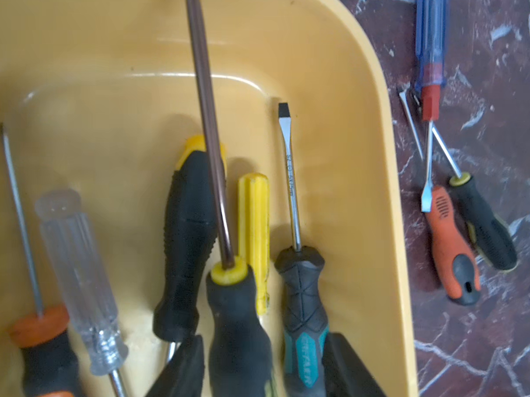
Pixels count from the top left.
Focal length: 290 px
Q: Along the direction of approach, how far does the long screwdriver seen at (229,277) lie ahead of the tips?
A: about 1.4 centimetres
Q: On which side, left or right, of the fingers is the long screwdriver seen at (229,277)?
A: left
